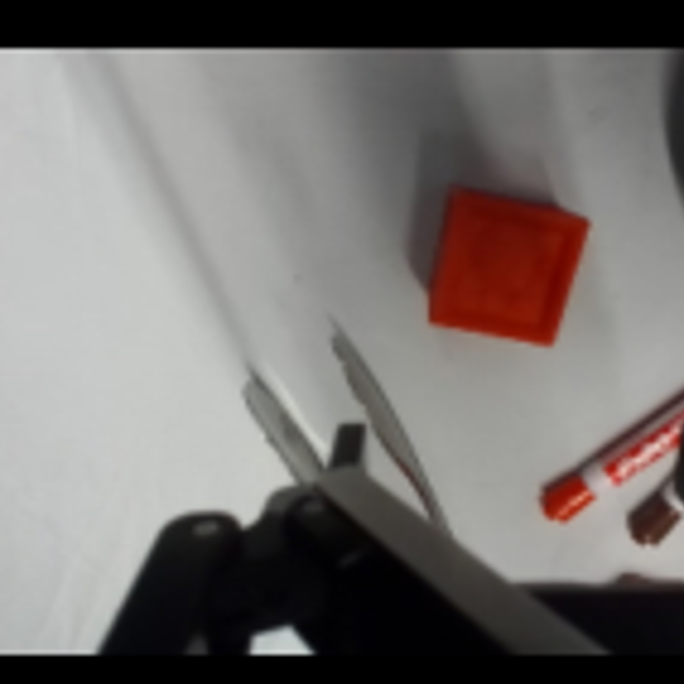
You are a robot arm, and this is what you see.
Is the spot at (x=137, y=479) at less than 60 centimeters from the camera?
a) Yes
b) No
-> a) Yes
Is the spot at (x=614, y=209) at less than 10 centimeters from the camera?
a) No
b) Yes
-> a) No
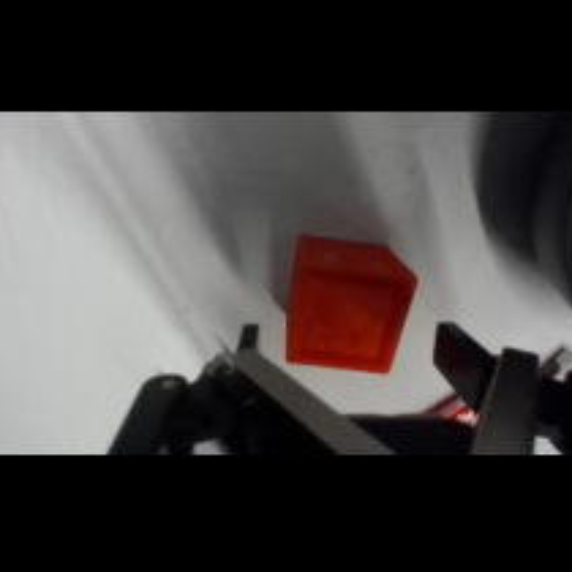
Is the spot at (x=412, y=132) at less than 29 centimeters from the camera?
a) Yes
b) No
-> a) Yes
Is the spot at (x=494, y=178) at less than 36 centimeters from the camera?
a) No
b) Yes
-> b) Yes
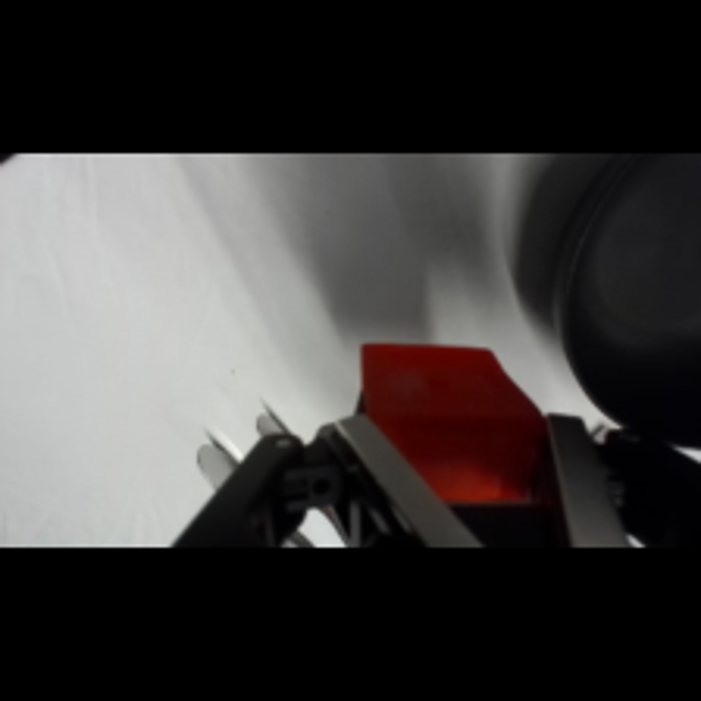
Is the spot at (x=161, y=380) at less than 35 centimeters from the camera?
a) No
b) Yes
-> b) Yes
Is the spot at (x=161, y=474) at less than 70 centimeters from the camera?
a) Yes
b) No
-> a) Yes
